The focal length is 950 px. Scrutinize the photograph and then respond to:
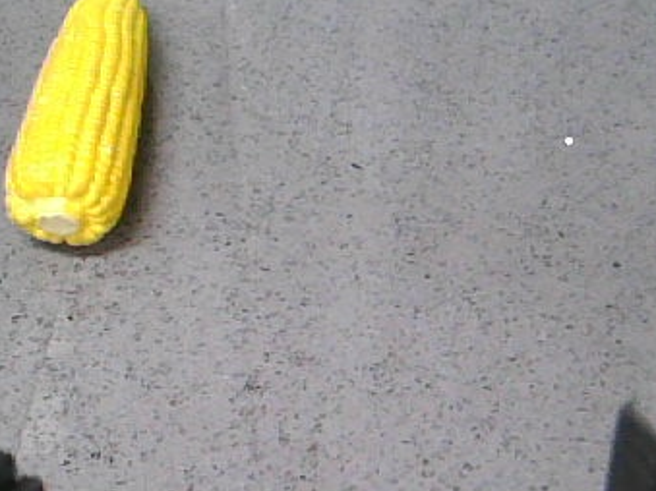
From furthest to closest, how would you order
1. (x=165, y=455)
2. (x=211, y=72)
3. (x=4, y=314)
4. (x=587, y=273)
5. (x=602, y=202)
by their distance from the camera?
(x=211, y=72) > (x=602, y=202) > (x=587, y=273) > (x=4, y=314) > (x=165, y=455)

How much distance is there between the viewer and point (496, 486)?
0.347 m

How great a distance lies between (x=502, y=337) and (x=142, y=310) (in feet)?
0.489

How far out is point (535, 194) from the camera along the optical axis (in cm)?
45.0

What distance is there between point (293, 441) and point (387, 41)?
0.257 meters

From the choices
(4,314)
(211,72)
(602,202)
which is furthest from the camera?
(211,72)

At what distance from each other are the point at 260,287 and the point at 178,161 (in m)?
0.089

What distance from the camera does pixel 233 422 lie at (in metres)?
0.360

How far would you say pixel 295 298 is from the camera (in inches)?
15.82

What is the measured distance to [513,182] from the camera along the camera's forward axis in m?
0.455

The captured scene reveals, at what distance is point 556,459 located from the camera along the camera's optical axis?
355 mm

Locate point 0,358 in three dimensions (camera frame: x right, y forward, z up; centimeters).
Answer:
(-13.0, 37.6, -4.5)

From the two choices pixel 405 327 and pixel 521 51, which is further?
pixel 521 51

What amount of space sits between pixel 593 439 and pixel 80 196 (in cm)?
22.3

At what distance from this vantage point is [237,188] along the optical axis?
1.461ft

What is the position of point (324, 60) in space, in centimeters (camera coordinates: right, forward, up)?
(-0.2, 51.4, 9.9)

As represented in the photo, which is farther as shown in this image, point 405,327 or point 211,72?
point 211,72

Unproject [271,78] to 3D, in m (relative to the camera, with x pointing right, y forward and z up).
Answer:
(-0.030, 0.502, 0.088)

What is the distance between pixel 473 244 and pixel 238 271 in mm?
105

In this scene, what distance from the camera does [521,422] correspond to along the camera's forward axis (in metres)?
0.365

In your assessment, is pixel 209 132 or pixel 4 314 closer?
pixel 4 314

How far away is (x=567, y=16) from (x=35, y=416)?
0.367m

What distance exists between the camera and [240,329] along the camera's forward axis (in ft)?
1.279
